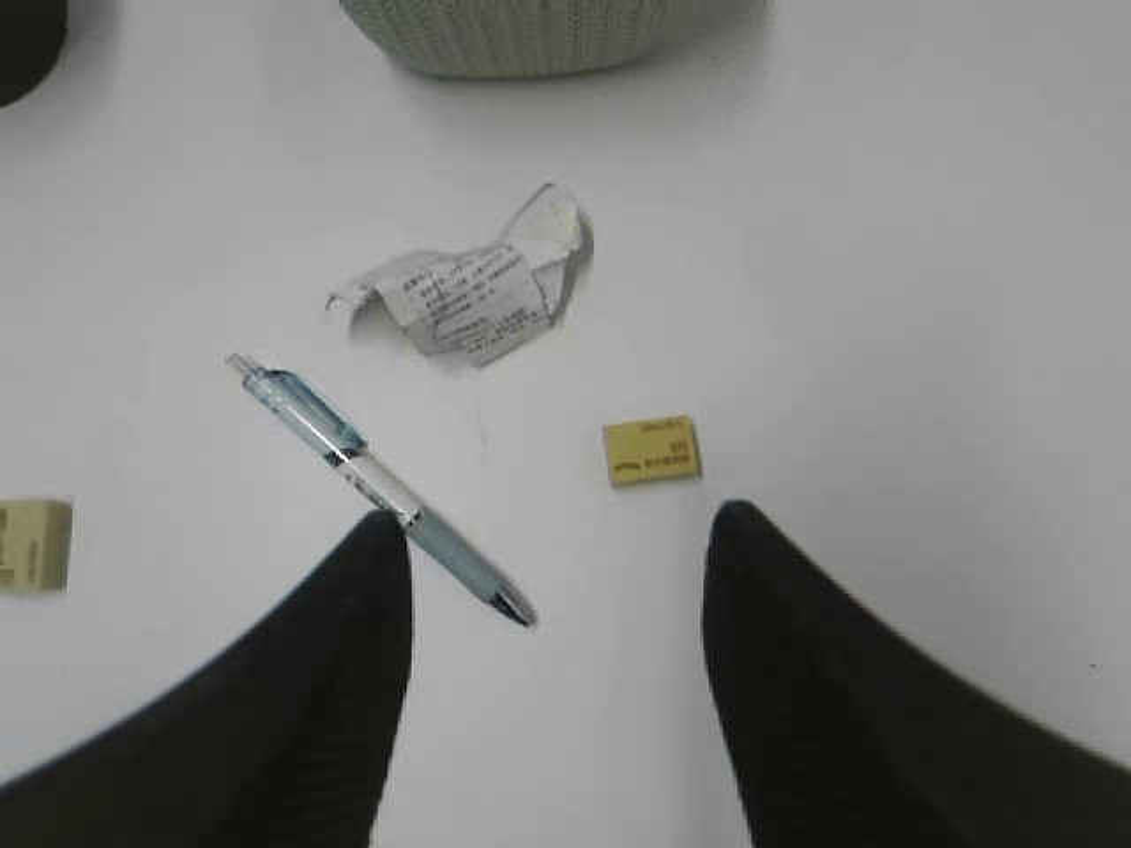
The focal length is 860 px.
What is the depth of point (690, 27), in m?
0.350
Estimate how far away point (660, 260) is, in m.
0.333
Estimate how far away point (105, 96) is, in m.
0.351
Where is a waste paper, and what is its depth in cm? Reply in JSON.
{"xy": [463, 292], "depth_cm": 29.6}
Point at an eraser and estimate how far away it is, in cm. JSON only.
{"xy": [652, 451], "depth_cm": 30.8}
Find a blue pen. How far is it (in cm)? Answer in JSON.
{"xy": [380, 493], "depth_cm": 31.0}
